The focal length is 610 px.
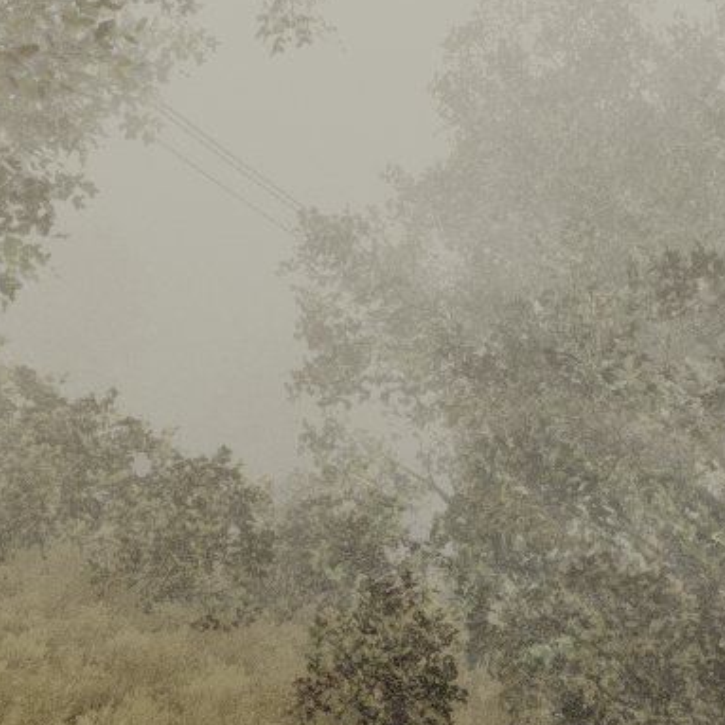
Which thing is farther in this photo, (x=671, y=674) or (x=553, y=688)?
(x=671, y=674)

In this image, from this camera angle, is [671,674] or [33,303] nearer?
[671,674]

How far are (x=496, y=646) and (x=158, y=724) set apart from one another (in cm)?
549

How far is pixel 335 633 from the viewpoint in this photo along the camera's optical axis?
8.35 m

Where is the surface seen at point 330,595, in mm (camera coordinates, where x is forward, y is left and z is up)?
(13801, 673, -5086)

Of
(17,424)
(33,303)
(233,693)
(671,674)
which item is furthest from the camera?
(33,303)

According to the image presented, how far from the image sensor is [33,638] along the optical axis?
8144 millimetres

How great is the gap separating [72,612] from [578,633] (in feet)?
23.9

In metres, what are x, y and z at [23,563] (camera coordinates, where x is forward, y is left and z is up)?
(10.74, 5.70, -3.35)

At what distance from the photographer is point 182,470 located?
11542 mm

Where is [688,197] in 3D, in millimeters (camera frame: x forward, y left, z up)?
(9844, -5508, 2796)

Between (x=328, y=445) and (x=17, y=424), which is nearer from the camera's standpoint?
(x=17, y=424)

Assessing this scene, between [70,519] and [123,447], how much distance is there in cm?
179

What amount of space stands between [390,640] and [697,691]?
4.97 m

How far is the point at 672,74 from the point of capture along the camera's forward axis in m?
12.1

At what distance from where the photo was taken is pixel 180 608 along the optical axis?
11365 millimetres

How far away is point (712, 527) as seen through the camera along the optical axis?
27.2 ft

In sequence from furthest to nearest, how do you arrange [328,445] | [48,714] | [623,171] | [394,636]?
[328,445] > [623,171] > [394,636] > [48,714]

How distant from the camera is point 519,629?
9.82 metres

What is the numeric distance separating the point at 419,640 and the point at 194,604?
5.18 meters

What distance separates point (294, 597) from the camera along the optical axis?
13.6m
